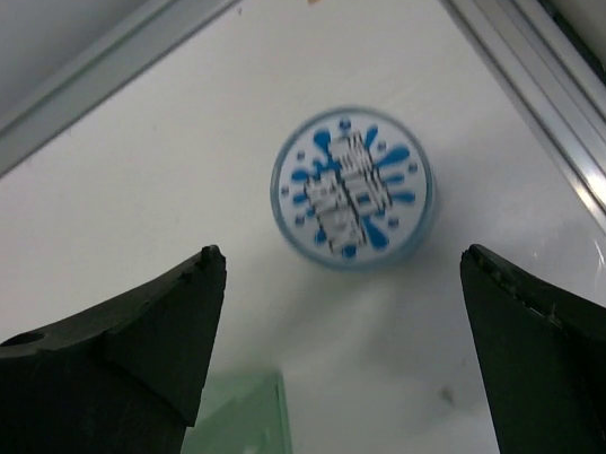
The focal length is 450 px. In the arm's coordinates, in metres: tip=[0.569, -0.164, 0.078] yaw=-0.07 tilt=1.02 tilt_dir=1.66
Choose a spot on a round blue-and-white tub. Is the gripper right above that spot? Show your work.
Round blue-and-white tub: pixel (352, 189)
Spot straight below the gripper: (353, 255)
Error right in the picture: about 0.000 m
Error up in the picture: about 0.025 m
Picture right, in the arm's axes = (cos(yaw), sin(yaw)) = (cos(-0.07), sin(-0.07)) = (0.998, -0.070)
Picture up, in the arm's axes = (-sin(yaw), cos(yaw)) = (0.070, 0.998)
Move = error right * picture right + error up * picture up = 0.000 * (0.998, -0.070) + 0.025 * (0.070, 0.998) = (0.002, 0.025) m
Goal = tip + move = (0.569, -0.164) + (0.002, 0.025) = (0.571, -0.139) m
Length of the move = sqrt(0.002^2 + 0.025^2) = 0.025 m
Lined up (within 0.02 m)? 0.025 >= 0.02, so no
